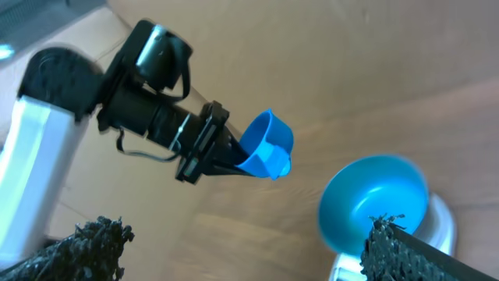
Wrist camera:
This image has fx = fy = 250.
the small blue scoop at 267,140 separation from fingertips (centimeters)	21.3
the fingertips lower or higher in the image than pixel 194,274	higher
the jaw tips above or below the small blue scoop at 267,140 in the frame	below
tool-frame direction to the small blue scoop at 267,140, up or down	down
